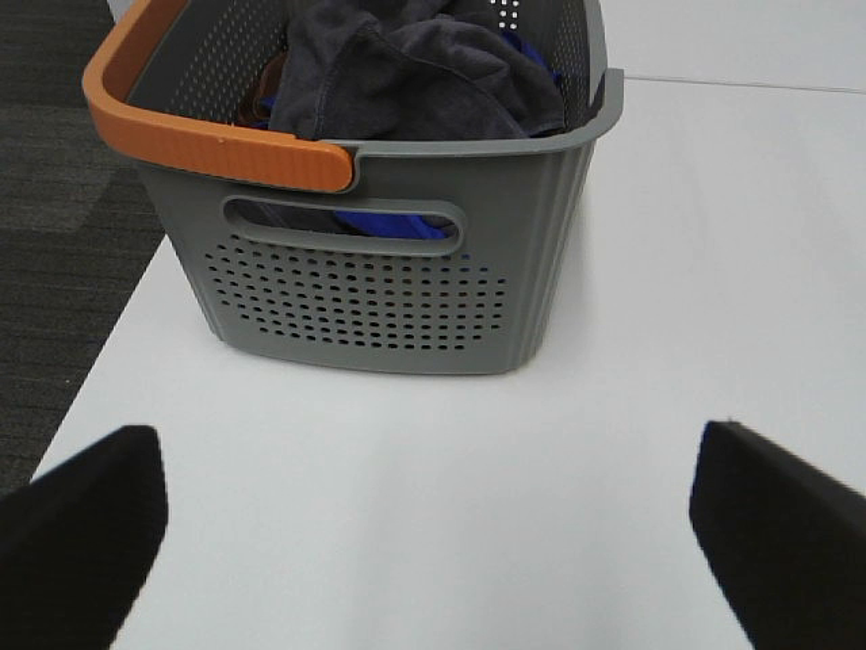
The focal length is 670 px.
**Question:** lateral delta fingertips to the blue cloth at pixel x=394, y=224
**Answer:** Left: 2.0 centimetres

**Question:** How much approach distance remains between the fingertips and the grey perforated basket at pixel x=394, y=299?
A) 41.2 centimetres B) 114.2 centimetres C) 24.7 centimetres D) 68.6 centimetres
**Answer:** C

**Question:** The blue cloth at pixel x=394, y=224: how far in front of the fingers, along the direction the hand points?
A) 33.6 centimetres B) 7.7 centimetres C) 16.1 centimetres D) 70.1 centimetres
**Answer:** A

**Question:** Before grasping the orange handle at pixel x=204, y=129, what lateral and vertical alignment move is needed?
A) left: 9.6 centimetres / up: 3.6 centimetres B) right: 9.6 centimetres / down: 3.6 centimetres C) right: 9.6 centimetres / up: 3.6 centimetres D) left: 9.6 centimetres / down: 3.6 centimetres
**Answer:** A

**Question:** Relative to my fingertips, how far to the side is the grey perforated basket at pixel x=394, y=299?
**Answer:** Left: 1.7 centimetres

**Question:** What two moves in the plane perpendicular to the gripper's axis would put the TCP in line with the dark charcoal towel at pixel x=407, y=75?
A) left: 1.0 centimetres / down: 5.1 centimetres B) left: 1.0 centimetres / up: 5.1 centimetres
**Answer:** B

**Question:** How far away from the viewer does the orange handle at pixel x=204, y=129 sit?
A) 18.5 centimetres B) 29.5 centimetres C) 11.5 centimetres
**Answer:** B

